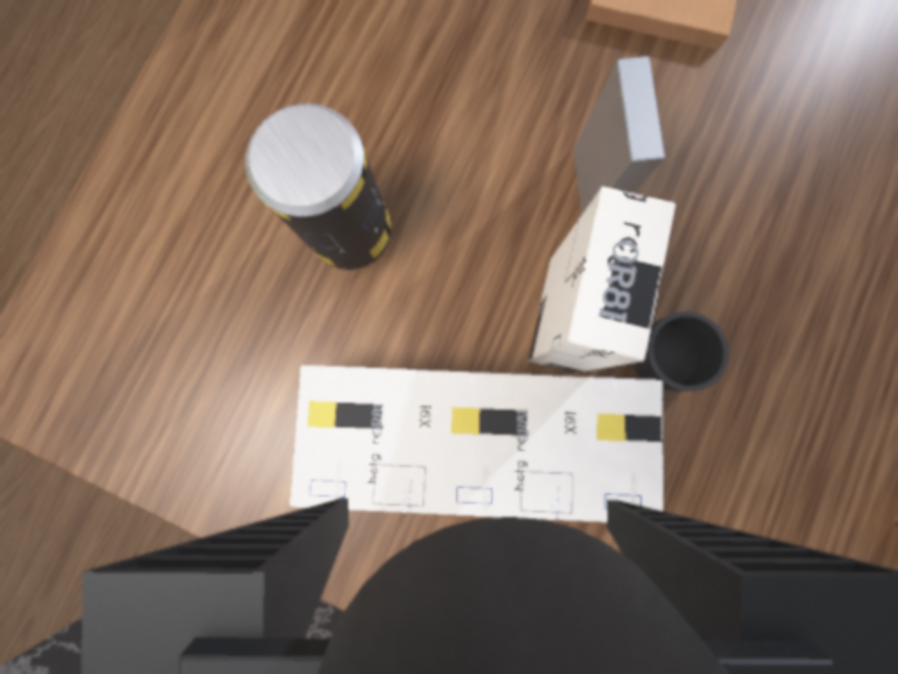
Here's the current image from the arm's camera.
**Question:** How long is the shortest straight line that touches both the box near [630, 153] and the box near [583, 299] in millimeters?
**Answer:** 34

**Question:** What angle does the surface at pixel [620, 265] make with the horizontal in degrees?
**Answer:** 0

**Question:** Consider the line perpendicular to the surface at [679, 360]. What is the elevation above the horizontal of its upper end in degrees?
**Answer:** 90

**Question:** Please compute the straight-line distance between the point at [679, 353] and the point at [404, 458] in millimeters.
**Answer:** 224

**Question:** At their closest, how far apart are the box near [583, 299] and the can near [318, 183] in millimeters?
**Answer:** 128

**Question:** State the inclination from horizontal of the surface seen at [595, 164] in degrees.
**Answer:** 90

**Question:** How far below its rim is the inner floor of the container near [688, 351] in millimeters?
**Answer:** 32

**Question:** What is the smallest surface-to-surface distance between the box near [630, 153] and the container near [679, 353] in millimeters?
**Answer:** 86

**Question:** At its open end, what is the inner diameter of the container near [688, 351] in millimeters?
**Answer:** 49

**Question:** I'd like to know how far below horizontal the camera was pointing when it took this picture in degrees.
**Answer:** 83

